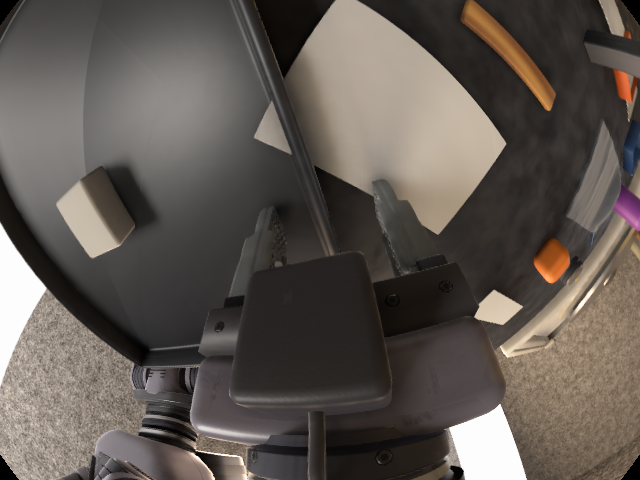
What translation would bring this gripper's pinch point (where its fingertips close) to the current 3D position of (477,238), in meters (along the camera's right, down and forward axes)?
(0.173, 0.019, 0.064)

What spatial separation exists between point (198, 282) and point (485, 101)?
300mm

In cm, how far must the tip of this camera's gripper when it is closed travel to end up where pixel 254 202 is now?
5.1

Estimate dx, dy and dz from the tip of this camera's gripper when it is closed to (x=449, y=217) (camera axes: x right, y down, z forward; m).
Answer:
(0.101, 0.002, 0.012)

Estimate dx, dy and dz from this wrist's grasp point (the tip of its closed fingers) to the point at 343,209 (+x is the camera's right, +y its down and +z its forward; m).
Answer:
(0.014, -0.003, 0.023)

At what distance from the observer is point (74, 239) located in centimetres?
14.5

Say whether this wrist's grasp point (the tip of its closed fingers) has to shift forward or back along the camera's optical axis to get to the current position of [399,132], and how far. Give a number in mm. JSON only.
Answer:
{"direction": "back", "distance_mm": 32}

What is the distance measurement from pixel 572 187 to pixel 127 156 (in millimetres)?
525

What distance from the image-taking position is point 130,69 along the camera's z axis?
84 millimetres

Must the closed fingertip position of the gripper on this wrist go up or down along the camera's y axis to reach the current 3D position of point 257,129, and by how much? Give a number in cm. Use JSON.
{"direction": "up", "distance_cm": 4.1}

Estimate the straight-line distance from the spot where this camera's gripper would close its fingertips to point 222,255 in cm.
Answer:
9.6

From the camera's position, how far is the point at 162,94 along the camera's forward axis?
0.101m

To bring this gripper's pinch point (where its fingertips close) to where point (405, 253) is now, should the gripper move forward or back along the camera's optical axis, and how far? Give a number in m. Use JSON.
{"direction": "back", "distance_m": 0.065}

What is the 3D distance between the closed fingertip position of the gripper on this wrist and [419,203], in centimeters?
6.9

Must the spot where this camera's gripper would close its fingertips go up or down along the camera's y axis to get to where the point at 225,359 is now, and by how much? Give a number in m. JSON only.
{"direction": "down", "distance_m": 0.060}

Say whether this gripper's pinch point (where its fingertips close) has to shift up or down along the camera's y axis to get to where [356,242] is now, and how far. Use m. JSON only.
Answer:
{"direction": "down", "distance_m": 0.023}

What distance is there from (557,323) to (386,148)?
5.093 ft

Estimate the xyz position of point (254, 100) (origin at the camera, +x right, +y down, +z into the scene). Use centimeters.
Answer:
(-3.9, -8.3, 11.7)

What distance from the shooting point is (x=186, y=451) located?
0.333 metres

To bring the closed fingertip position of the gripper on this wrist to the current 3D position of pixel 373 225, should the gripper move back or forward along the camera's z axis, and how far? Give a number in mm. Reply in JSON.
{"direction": "forward", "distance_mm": 36}
